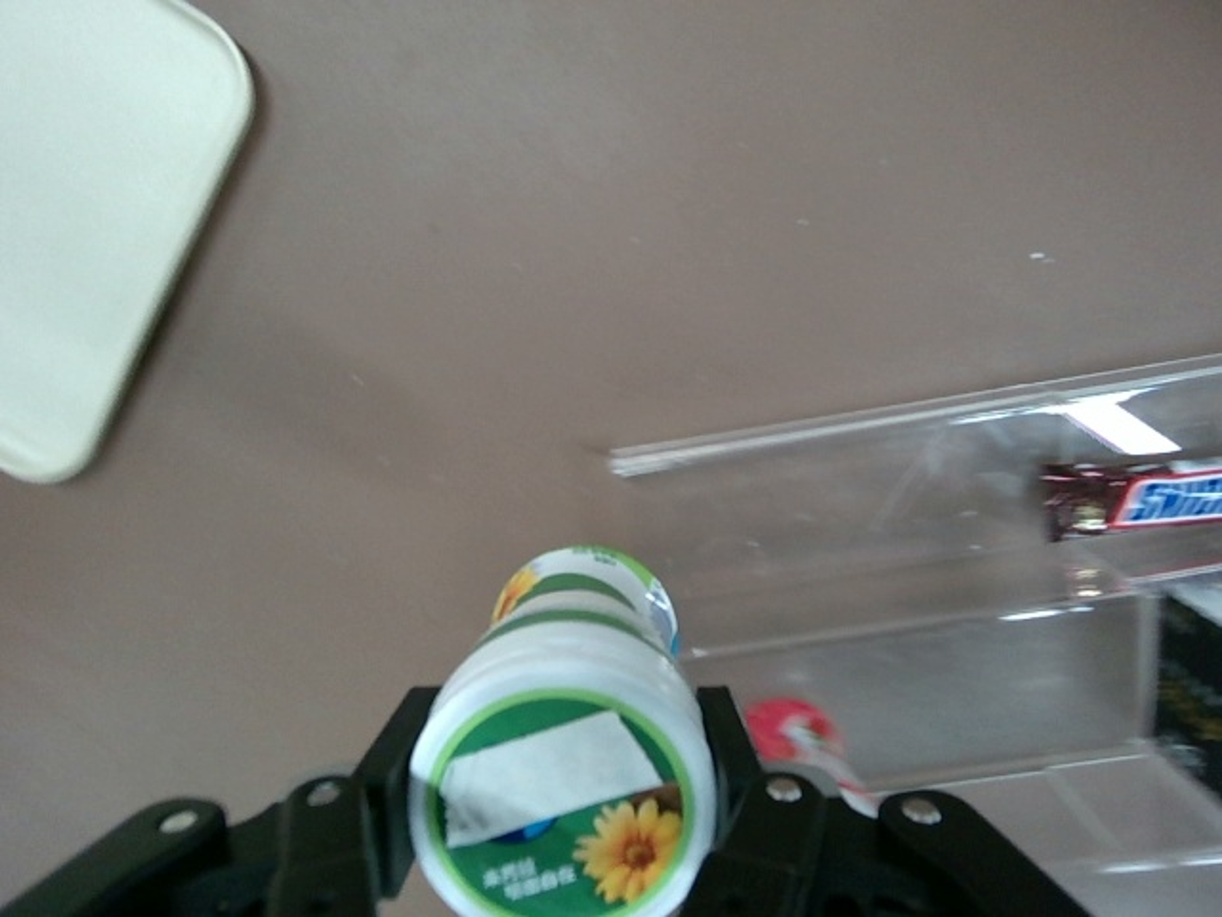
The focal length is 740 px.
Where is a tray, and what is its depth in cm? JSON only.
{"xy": [96, 230], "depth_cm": 38.7}
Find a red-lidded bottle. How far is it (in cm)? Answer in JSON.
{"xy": [793, 734], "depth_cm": 31.3}
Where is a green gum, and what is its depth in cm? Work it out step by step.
Position in the image: (560, 763)
Edges: (421, 731), (705, 731)
Apparent span = 705 − 421 = 284 px
Actual span ≈ 4.8 cm
Depth = focal length × actual span ÷ apparent span = 740 × 4.8 ÷ 284 = 12.5 cm
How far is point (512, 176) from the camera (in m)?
0.38
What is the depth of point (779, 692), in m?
0.43
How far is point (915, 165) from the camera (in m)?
0.37
